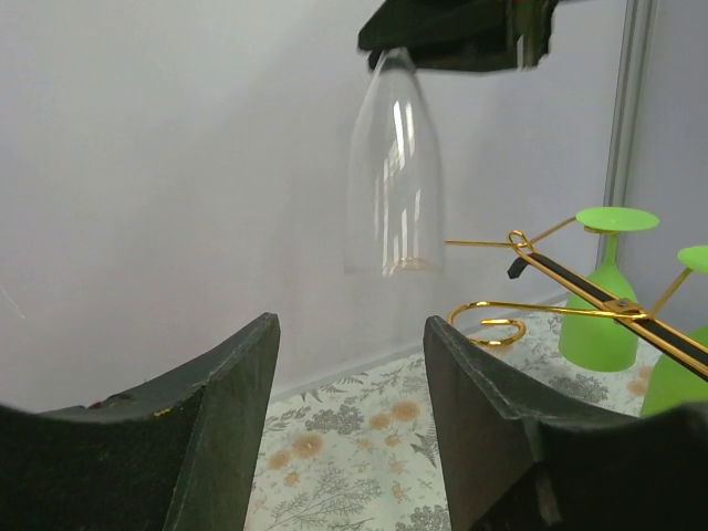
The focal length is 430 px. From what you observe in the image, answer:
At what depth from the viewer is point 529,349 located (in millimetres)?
711

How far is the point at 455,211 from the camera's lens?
0.70 m

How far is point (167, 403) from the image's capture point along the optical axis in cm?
7.3

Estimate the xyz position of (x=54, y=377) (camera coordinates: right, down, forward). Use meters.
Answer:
(-0.407, 0.143, 0.573)

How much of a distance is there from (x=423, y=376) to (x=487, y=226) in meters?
0.28

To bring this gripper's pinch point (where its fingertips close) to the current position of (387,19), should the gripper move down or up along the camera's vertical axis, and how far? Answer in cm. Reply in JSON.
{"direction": "up", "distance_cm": 15.6}

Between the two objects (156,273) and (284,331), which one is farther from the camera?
(284,331)

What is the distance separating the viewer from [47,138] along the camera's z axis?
473mm

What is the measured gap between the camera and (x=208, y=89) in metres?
0.51

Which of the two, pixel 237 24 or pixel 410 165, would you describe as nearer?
pixel 410 165

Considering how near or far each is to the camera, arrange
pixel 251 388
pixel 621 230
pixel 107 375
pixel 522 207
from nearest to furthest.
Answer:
pixel 251 388 < pixel 621 230 < pixel 107 375 < pixel 522 207

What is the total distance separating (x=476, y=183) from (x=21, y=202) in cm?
61.8

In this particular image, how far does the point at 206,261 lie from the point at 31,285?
0.678ft

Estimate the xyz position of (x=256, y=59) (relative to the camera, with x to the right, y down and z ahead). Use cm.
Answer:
(-12.2, -25.9, 51.9)

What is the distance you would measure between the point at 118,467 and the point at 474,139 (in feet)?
2.25

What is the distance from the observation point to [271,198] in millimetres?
588

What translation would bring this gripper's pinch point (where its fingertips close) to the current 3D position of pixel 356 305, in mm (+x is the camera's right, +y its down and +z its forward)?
(4, 37, 554)

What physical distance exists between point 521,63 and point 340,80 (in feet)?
1.20

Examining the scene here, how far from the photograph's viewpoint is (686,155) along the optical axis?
675 millimetres

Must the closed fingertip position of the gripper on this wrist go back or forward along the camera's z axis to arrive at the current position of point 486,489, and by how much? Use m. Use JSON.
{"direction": "back", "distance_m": 0.069}

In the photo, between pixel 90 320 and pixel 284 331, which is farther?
pixel 284 331

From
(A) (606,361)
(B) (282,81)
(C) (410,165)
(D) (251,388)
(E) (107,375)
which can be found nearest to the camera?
(D) (251,388)

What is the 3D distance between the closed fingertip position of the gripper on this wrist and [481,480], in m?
0.08

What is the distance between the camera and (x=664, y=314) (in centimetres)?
78.7

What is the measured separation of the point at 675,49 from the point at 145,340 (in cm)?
89.7

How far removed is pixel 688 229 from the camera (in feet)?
2.31

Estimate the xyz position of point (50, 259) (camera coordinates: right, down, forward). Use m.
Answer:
(-0.373, -0.015, 0.518)
